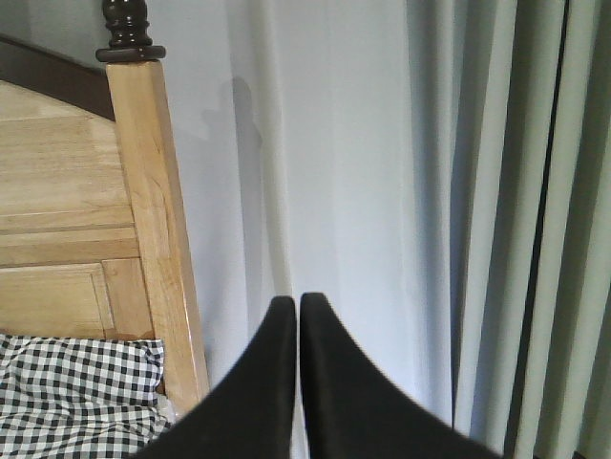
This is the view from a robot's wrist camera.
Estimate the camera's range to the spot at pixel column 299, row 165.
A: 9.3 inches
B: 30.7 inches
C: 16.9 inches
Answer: B
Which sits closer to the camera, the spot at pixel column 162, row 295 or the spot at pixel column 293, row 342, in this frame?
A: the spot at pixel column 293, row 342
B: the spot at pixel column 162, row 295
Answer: A
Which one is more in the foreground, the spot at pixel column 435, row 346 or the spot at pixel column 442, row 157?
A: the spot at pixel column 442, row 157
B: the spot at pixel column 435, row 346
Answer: A
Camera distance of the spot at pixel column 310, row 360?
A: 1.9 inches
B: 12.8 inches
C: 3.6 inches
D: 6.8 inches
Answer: C
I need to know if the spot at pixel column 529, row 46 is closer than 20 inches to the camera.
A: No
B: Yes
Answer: A
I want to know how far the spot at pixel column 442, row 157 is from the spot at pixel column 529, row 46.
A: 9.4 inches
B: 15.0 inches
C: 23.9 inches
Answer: A
